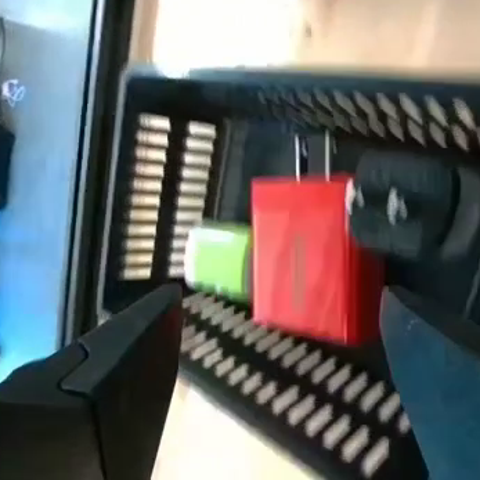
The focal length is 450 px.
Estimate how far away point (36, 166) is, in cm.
227.1
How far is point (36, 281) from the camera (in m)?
2.304
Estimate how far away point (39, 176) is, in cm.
224.7
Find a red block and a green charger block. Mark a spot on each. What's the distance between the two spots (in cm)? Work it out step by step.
Red block: pixel (317, 271), depth ≈ 15.1 cm
Green charger block: pixel (219, 240), depth ≈ 18.7 cm
Difference across the image ≈ 3.7 cm
Depth difference = 18.7 - 15.1 = 3.6 cm
Distance = sqrt(difference across the image^2 + depth difference^2) = sqrt(3.7^2 + 3.6^2) = 5.2 cm
